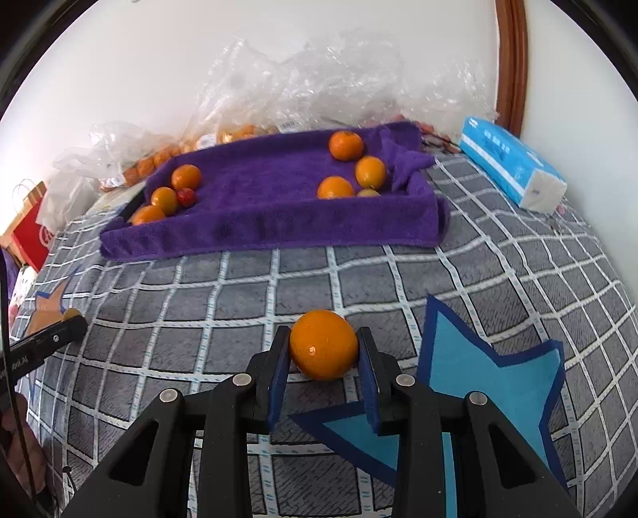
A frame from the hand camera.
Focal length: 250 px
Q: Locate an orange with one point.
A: (324,345)
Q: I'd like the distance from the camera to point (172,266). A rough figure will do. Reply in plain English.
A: Roughly 18 cm from the viewpoint.
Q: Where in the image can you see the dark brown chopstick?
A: This photo doesn't show any dark brown chopstick.
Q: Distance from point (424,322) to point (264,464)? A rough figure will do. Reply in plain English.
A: About 12 cm.
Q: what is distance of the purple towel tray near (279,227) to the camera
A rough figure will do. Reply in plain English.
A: 18 cm, roughly.
